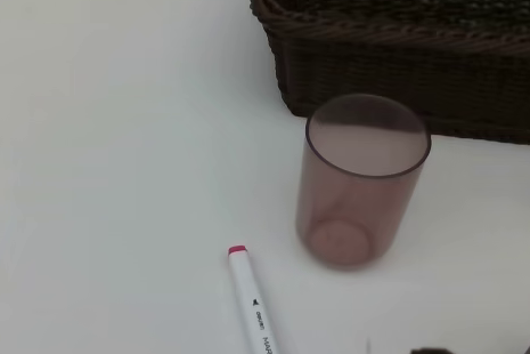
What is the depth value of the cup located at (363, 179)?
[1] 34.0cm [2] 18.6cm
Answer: 1
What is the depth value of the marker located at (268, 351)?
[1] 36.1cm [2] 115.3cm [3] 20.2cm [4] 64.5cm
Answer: 1
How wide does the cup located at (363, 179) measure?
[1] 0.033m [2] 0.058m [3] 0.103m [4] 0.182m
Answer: 2
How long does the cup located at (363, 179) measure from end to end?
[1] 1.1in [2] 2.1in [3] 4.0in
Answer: 3
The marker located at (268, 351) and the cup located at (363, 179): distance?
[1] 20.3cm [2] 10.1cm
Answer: 2
